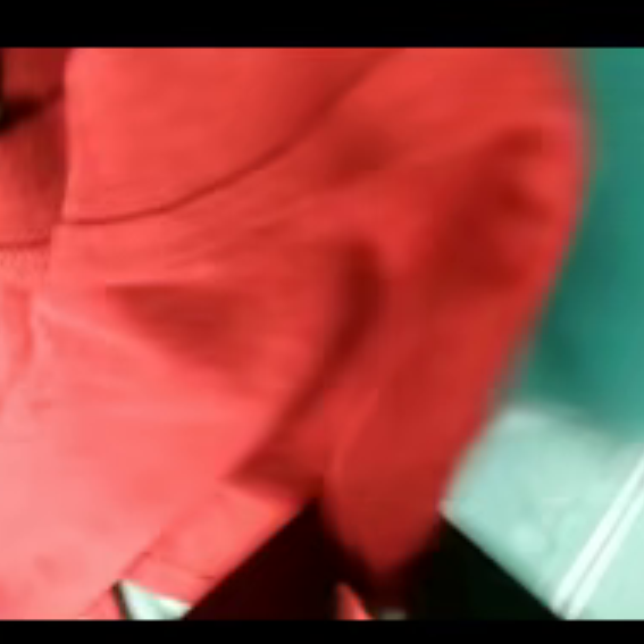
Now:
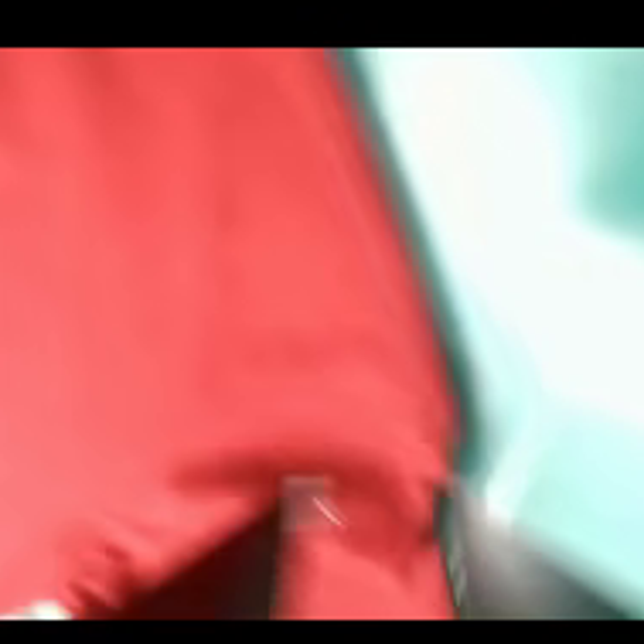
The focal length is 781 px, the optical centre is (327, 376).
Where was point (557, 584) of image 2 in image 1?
on the gripper
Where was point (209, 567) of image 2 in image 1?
on the gripper
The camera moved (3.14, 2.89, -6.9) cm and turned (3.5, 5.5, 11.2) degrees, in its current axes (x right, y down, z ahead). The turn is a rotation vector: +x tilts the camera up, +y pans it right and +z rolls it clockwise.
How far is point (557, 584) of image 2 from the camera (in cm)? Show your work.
In image 1: it moves with the camera, so can't triangulate
Depth by eye: about 11.3 cm
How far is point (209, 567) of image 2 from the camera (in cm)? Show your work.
In image 1: it moves with the camera, so can't triangulate
Depth by eye: about 12.4 cm
